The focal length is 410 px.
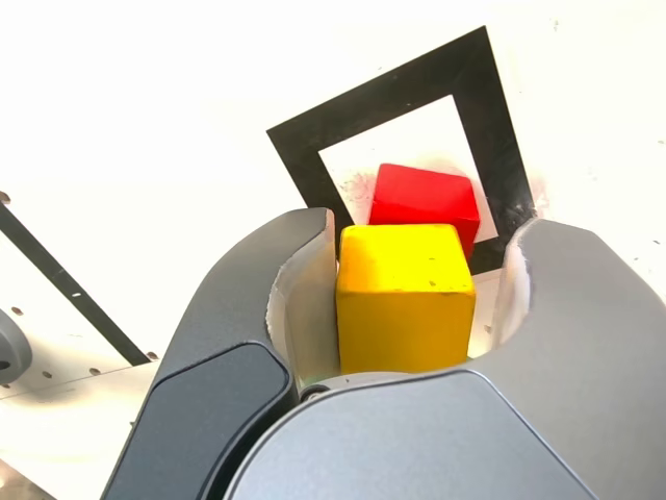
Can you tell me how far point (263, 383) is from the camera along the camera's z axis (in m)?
0.066

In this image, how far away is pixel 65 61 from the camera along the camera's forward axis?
0.184 metres

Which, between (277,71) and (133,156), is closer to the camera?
(277,71)

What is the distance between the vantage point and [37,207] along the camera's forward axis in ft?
0.769

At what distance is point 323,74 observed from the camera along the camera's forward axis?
16.7cm

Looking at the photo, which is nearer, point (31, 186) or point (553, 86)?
point (553, 86)

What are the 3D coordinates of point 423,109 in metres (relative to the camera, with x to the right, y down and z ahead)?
(0.038, -0.058, 0.167)

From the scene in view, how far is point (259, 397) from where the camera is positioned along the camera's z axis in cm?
6.5

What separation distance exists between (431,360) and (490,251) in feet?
0.314

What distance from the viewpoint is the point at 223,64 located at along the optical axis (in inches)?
6.76

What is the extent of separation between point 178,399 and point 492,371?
50mm

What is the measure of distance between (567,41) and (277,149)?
12.2cm

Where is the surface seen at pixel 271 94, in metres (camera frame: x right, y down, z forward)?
(-0.025, -0.067, 0.175)

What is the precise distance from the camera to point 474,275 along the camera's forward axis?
0.206 m

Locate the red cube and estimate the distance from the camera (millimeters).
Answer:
(425,198), 157 millimeters

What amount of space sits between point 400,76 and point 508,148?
0.054 meters

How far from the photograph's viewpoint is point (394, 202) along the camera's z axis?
0.153 meters

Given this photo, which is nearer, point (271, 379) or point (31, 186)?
point (271, 379)

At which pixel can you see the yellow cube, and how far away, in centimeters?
(404, 297), 11.1 centimeters
